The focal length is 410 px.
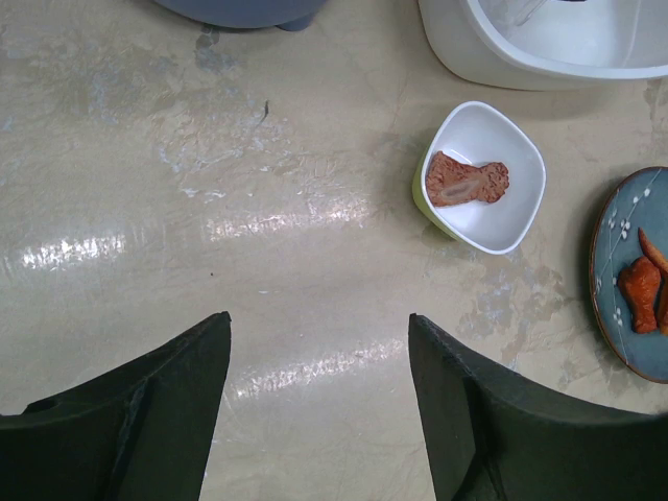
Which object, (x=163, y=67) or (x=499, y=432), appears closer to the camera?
(x=499, y=432)

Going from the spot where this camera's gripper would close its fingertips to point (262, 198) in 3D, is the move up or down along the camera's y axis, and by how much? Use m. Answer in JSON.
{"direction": "up", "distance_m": 0.063}

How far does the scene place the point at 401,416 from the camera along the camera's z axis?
316mm

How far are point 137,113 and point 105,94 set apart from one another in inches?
0.82

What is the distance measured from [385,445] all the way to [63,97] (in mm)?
325

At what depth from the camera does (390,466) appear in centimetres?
31.1

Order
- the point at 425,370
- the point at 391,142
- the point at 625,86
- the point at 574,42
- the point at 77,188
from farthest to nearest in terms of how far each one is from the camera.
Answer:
1. the point at 625,86
2. the point at 574,42
3. the point at 391,142
4. the point at 77,188
5. the point at 425,370

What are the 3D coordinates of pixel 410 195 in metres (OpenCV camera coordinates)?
(0.057, -0.047, 0.330)

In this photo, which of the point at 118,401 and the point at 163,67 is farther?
the point at 163,67

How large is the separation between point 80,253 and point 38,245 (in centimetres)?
2.3

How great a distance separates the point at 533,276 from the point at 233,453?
29.0cm

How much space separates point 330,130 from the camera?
1.014ft

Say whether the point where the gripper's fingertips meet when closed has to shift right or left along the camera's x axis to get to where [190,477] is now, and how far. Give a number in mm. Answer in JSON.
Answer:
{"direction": "left", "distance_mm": 31}

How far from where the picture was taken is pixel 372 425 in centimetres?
30.7

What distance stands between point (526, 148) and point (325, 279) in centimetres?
19.2

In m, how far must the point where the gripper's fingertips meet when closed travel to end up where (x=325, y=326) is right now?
0.15

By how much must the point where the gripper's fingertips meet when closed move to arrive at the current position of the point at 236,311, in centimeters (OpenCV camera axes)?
(-6.3, 1.5, 13.0)

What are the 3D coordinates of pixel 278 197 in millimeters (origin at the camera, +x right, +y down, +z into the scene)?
(-45, -40, 293)

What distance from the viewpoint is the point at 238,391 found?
0.28m

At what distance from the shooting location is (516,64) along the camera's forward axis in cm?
27.8

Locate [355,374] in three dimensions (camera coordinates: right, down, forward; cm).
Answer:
(1.1, 9.0, 30.5)

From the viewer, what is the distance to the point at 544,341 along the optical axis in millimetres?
370

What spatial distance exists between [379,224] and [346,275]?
4.8 cm

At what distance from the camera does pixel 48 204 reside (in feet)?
0.80

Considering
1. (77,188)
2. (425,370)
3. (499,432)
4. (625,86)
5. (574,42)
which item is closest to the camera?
(499,432)

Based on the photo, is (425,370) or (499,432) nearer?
(499,432)

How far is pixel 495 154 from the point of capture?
1.096ft
